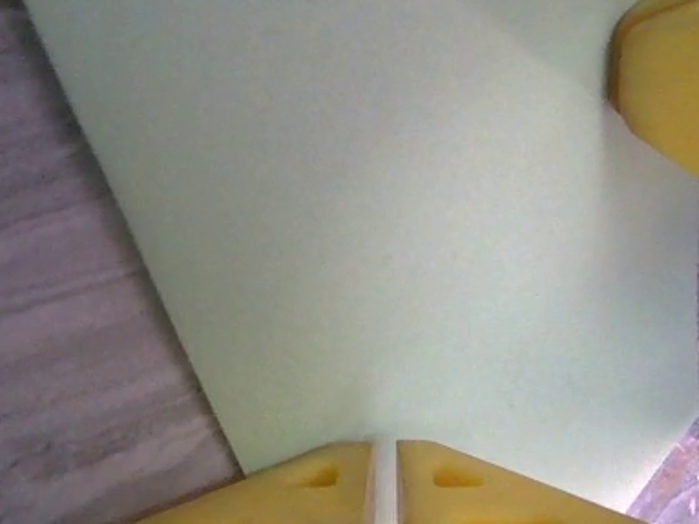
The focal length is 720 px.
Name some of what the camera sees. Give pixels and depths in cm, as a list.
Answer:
- pale-green paper [364, 101]: 7.6 cm

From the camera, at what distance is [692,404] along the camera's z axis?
170 mm

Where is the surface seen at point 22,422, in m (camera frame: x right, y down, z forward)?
(-0.029, 0.014, 0.066)

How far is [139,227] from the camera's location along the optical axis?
0.216 feet

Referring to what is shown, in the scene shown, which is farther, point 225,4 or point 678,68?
point 678,68

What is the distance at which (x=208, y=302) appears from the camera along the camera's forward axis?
7.3 centimetres

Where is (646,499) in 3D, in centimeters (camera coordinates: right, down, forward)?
(7.2, 5.7, 17.4)

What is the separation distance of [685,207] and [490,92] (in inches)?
2.54

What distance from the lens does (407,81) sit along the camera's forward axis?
0.258ft

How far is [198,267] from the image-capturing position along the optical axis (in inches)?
2.80

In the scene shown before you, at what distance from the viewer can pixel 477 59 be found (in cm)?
8.4

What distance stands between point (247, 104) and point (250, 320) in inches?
0.92

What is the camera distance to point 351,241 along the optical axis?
83 mm

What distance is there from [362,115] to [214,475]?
0.044m

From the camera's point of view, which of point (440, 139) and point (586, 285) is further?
point (586, 285)

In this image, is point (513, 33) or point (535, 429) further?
point (535, 429)

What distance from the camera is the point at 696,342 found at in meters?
0.159
